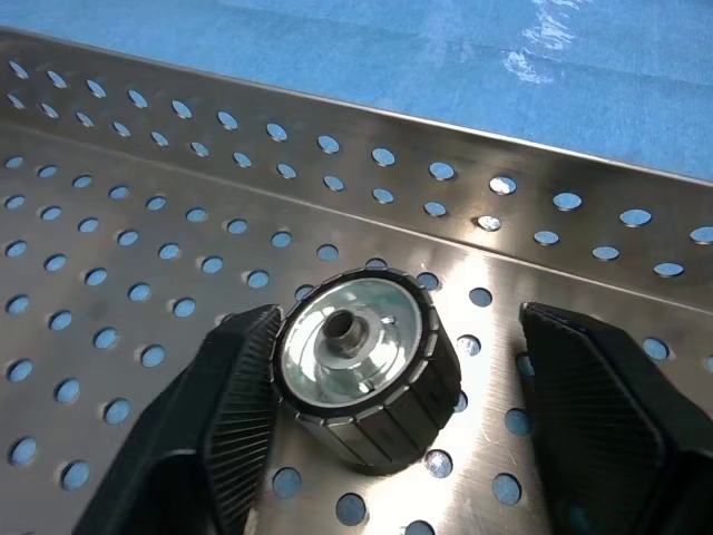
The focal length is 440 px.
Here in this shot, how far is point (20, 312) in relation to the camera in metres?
0.125

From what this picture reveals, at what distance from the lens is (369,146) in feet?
0.380

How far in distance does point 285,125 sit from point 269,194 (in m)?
0.027

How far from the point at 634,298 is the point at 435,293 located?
0.051 metres

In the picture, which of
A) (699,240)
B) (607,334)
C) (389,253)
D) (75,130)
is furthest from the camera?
(75,130)

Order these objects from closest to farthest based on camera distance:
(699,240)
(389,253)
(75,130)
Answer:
(699,240) < (389,253) < (75,130)

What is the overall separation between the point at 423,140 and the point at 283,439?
78 mm

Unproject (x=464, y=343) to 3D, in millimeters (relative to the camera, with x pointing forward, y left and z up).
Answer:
(110, -28, -19)

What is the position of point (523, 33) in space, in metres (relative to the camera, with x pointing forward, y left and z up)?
(0.177, -0.070, 0.094)

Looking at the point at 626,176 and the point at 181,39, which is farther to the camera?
the point at 181,39

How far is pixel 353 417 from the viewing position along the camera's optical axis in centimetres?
8.0

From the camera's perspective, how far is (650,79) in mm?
157

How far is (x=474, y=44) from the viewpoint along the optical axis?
0.174 m

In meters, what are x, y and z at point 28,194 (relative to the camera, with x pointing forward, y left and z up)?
(0.152, 0.112, 0.025)

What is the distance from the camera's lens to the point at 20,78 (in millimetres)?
155

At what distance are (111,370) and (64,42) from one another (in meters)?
0.103

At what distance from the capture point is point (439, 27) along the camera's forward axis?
18.3 centimetres

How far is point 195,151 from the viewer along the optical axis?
0.144m

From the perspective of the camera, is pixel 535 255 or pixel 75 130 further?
pixel 75 130

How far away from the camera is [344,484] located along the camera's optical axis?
94mm

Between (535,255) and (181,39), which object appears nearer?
(535,255)

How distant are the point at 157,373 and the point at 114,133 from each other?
9.2cm

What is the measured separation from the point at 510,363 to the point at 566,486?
1.13 inches
